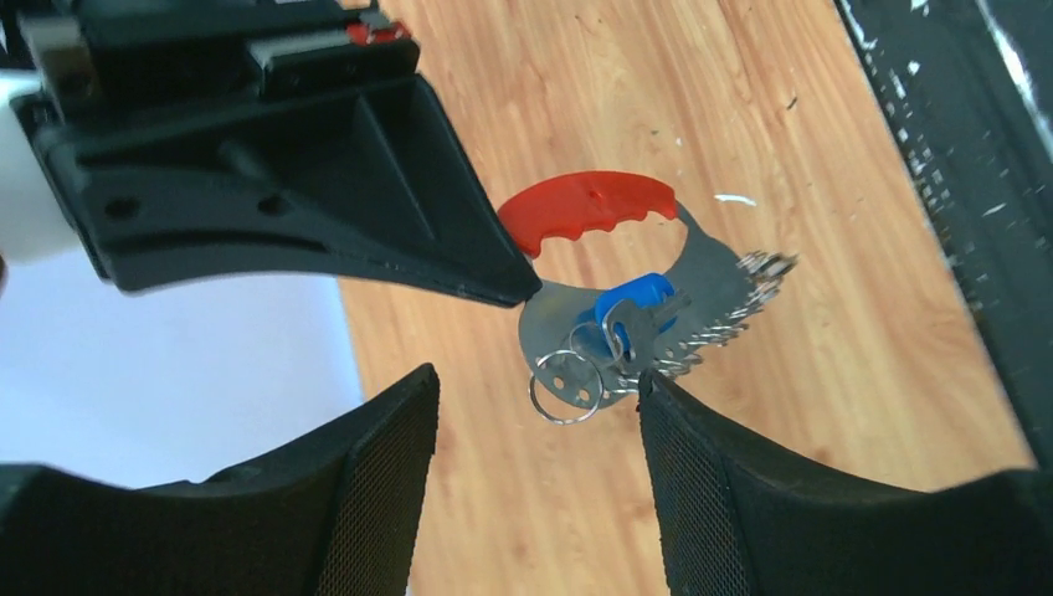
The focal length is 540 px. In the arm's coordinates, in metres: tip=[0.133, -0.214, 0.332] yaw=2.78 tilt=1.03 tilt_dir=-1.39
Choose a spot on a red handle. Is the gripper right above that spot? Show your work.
Red handle: pixel (582, 201)
Going straight down, the gripper lands at: (562, 365)
Offset right in the picture ≈ -0.022 m, ignoring height (the point only appears right of the landing spot because of the viewpoint)
Offset up in the picture ≈ 0.054 m
Picture right, in the arm's axes = (cos(yaw), sin(yaw)) = (cos(2.78), sin(2.78)) = (-0.935, 0.354)
Picture up, in the arm's axes = (-sin(yaw), cos(yaw)) = (-0.354, -0.935)
Move = offset right × picture right + offset up × picture up = -0.022 × (-0.935, 0.354) + 0.054 × (-0.354, -0.935) = (0.001, -0.058) m
Target = tip + move = (0.133, -0.214) + (0.001, -0.058) = (0.134, -0.272) m
Length of the move = √(0.001² + (-0.058)²) = 0.058 m
Lined up (within 0.02 m)? 0.058 ≥ 0.02, so no
